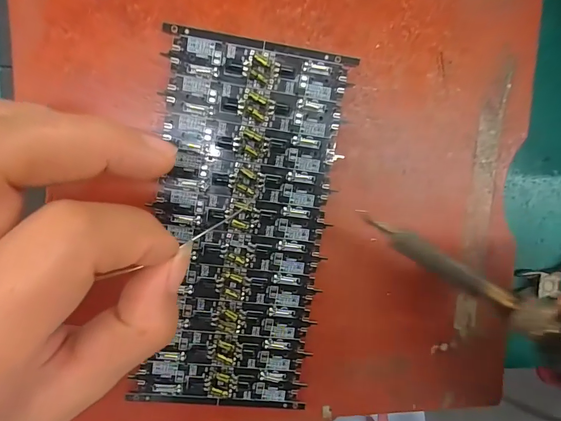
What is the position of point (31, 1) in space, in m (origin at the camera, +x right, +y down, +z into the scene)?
(-0.099, -0.083, 0.146)

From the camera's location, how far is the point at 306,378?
0.178 meters

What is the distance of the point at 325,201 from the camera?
0.552 feet

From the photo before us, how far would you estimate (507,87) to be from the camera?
174 millimetres

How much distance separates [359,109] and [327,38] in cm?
3.4

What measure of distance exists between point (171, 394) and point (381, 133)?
0.156 metres

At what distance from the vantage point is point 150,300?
0.373ft

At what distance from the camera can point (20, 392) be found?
10.1cm

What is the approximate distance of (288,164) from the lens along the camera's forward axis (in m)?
0.164

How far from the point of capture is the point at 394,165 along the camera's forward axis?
0.173m

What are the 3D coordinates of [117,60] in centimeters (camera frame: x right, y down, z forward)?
(-6.8, -6.2, 15.3)

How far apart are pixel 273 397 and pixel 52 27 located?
0.616 ft

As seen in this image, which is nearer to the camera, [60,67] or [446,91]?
[60,67]

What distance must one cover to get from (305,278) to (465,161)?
9.5 cm

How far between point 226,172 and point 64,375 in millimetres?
93

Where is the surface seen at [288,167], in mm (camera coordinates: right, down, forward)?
(4, -19, 164)

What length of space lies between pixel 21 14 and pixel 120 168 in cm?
10.3

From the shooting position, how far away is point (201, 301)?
16.7 centimetres

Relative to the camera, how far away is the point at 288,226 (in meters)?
0.167
